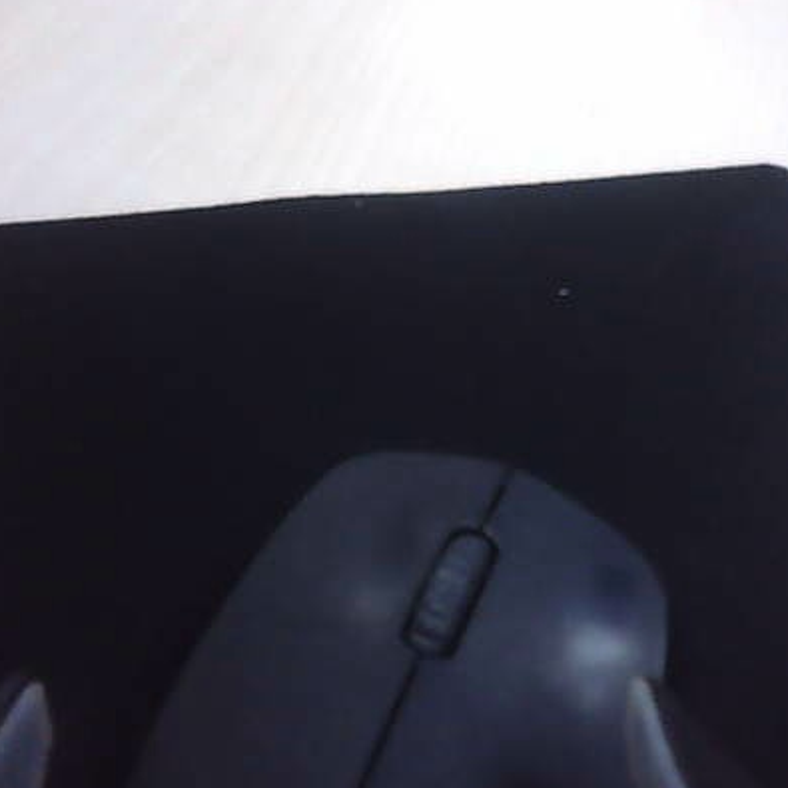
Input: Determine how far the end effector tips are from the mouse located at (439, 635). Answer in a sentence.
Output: The mouse located at (439, 635) sits 0.026 m from the gripper's fingertips.
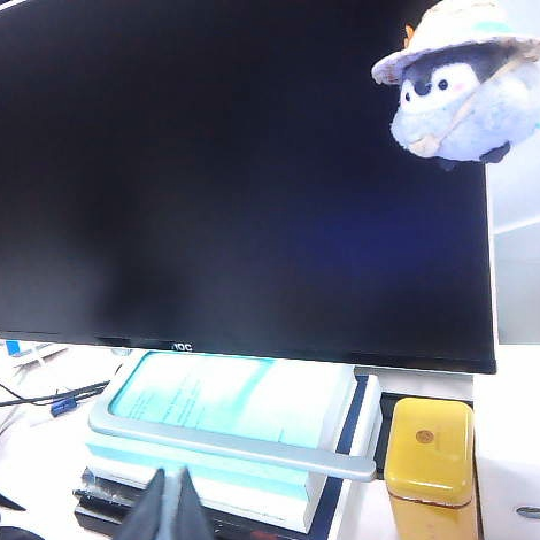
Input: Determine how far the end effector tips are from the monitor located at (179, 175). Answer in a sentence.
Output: The monitor located at (179, 175) sits 0.299 m from the gripper's fingertips.
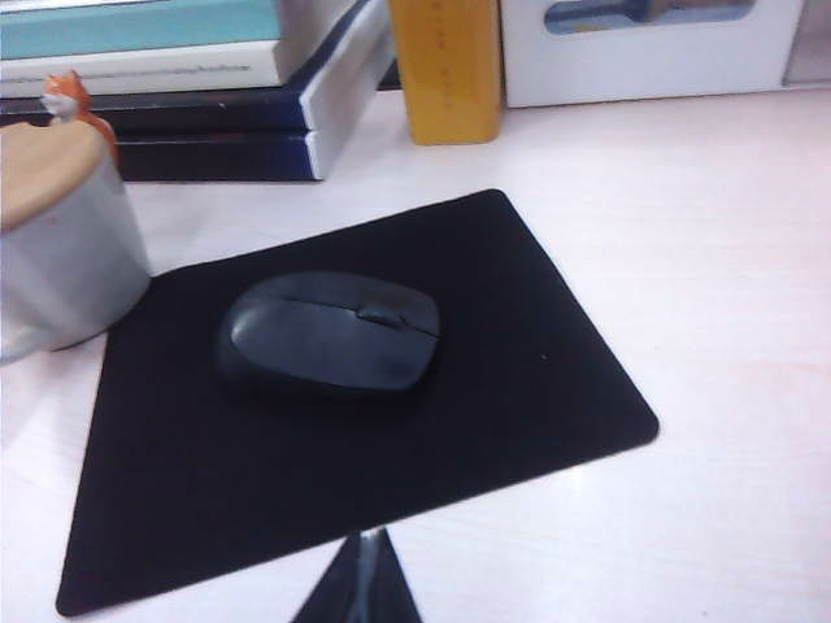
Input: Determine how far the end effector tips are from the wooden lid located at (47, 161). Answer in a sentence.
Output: The wooden lid located at (47, 161) sits 0.255 m from the gripper's fingertips.
